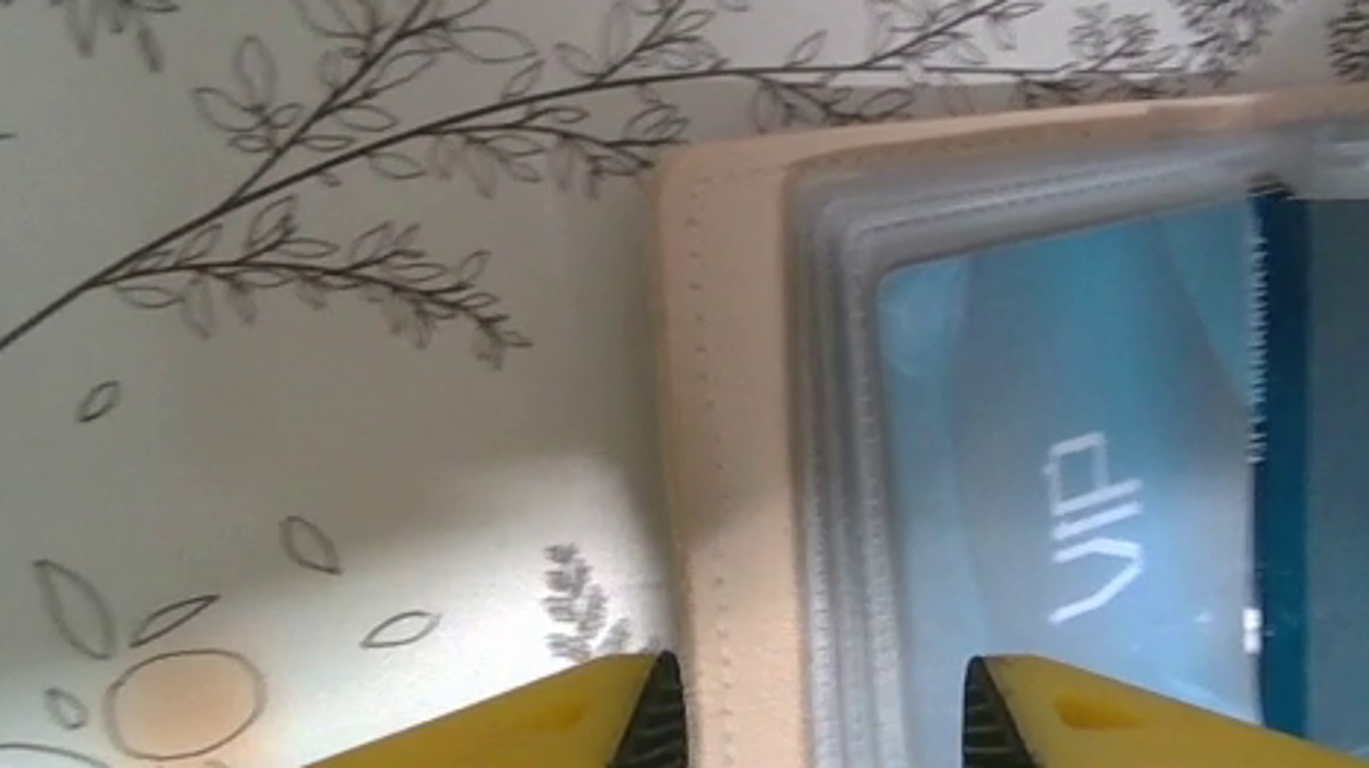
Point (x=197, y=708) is 0.000 m above the work surface.
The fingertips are 0.031 m off the work surface.
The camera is 0.109 m above the work surface.
